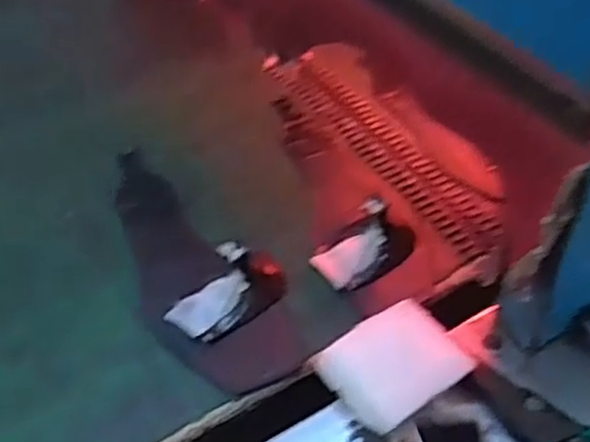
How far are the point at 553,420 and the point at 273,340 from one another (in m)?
0.180

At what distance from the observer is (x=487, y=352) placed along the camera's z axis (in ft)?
1.521

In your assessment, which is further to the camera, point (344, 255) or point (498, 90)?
point (344, 255)

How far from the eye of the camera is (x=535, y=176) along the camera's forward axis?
0.369 metres

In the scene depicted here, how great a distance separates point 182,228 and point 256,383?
14.0 centimetres

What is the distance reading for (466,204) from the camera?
574mm

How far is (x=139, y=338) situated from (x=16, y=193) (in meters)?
0.181

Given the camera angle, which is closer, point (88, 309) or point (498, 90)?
point (498, 90)

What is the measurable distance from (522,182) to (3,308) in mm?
353

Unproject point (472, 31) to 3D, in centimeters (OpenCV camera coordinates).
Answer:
(9.0, -9.7, 37.9)

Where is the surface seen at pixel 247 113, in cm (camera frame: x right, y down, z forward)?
(-4.0, -9.1, 64.0)

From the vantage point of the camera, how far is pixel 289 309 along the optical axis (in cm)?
50.9

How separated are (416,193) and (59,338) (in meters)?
0.279

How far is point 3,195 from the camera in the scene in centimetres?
59.7

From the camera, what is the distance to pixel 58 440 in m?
0.454

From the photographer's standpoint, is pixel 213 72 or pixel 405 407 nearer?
pixel 405 407

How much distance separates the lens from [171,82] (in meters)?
0.672

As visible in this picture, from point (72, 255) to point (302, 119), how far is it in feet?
0.736

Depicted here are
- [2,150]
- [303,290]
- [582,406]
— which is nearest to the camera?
[582,406]

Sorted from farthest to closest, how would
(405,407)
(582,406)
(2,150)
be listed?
(2,150) → (582,406) → (405,407)

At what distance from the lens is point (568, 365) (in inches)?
18.80

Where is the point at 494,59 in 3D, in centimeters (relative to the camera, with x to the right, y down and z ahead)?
(10.0, -8.1, 37.4)

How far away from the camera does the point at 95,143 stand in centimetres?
62.7
